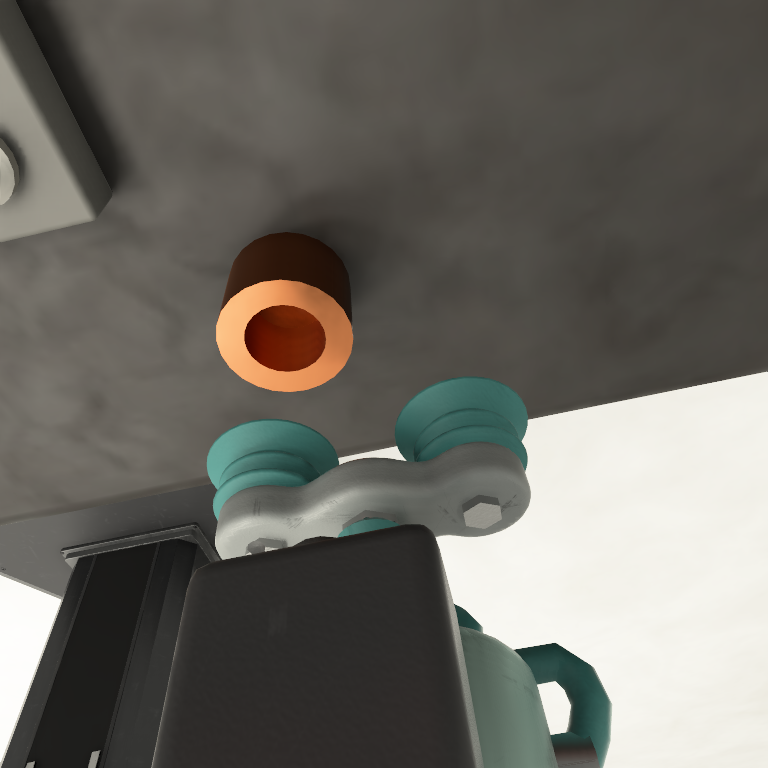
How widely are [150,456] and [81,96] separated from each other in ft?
0.447

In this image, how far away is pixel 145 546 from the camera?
3.418ft

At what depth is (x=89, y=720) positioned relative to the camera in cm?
82.7

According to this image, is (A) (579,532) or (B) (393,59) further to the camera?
(A) (579,532)

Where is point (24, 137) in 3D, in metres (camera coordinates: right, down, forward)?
(-0.089, -0.061, 0.153)

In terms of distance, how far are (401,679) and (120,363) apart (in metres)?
0.189

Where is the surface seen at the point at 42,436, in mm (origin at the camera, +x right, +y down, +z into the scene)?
(-132, 20, 238)

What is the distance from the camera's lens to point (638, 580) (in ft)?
5.650

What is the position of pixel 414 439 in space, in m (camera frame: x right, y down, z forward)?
(0.007, 0.013, 0.148)

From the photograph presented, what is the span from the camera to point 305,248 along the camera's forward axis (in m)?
0.187

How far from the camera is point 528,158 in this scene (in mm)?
183

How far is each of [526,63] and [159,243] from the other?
0.119 metres

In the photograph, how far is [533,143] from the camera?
0.181 meters

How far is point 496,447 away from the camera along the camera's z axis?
13.2 cm

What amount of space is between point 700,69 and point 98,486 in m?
0.259

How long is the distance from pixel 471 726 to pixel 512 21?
0.164 metres

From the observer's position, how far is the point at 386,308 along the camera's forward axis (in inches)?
8.38

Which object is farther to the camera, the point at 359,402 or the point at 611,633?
the point at 611,633

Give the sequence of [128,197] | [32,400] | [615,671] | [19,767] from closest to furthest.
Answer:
[128,197], [32,400], [19,767], [615,671]

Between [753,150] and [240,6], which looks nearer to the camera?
[240,6]

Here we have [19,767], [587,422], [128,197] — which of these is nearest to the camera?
[128,197]

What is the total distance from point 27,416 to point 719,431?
143.7cm

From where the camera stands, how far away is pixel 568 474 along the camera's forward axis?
4.662 ft
